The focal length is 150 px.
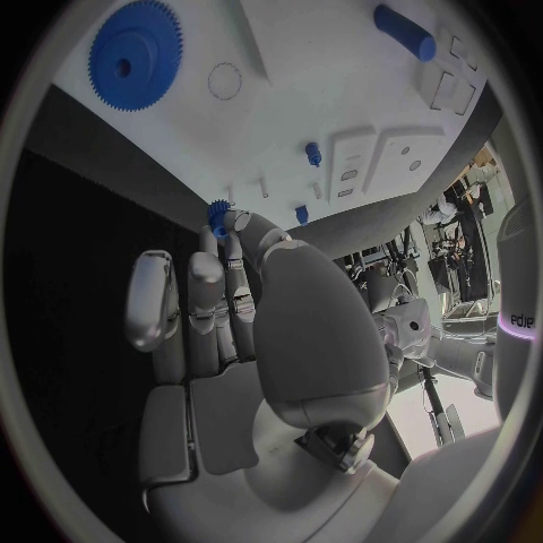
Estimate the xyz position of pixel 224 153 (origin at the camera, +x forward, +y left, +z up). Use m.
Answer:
(0.120, 0.039, 0.086)

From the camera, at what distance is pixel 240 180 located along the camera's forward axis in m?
0.155

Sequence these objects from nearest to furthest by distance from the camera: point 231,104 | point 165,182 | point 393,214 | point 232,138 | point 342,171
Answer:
point 231,104, point 232,138, point 165,182, point 342,171, point 393,214

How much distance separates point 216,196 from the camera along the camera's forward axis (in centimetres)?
16.7

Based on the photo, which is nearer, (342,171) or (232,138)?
(232,138)

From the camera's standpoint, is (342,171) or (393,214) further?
(393,214)

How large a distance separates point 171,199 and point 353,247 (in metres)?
0.599

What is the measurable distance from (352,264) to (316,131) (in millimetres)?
1662

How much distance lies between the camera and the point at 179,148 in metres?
0.100

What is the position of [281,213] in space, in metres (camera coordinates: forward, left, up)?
(0.235, -0.022, 0.074)

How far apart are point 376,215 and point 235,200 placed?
345mm

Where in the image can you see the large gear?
(136, 53)

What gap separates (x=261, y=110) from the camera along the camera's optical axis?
3.61 inches

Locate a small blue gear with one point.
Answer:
[217, 210]

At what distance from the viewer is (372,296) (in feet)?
4.344

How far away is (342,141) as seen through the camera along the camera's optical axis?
0.119 m

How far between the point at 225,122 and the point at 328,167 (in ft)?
0.405

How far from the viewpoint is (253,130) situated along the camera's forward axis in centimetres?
10.7

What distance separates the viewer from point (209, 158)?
0.120 metres
